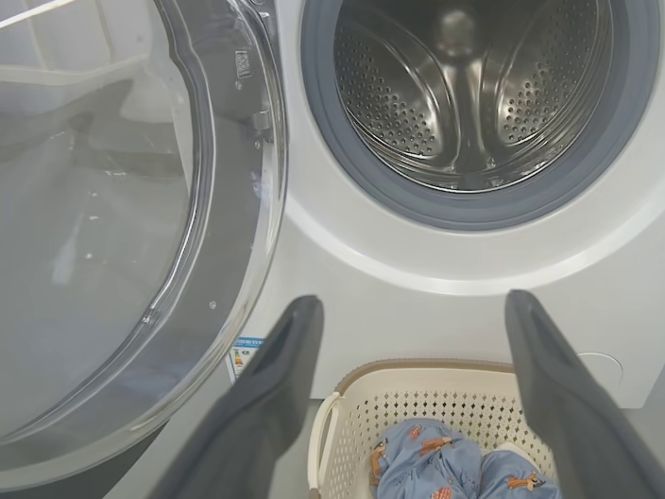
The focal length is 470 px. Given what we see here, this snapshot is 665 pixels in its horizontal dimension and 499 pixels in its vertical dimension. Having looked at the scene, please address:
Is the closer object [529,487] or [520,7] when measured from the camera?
[520,7]

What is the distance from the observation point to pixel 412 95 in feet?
1.523

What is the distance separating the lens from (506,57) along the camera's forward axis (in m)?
0.429

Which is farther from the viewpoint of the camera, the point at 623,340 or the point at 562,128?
the point at 623,340

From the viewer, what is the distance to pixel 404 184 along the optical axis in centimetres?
48.1

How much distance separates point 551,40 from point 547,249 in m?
0.221

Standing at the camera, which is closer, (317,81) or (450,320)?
(317,81)

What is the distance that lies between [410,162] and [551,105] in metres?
0.155

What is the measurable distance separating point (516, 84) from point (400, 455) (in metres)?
0.417

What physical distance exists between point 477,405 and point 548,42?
427mm

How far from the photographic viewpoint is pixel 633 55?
0.364 metres

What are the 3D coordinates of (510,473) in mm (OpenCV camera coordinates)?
(194, 248, 504)

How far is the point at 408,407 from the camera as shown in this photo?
0.591m

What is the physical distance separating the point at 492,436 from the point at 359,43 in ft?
1.612

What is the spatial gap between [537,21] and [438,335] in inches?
14.40

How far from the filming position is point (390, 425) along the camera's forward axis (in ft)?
1.971

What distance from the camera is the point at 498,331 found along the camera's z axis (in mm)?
553

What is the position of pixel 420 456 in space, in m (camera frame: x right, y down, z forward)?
(0.097, 0.228, 0.521)

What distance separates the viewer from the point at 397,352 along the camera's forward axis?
23.46 inches

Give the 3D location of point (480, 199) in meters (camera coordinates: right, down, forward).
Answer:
(0.156, -0.052, 0.486)

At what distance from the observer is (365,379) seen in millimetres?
560
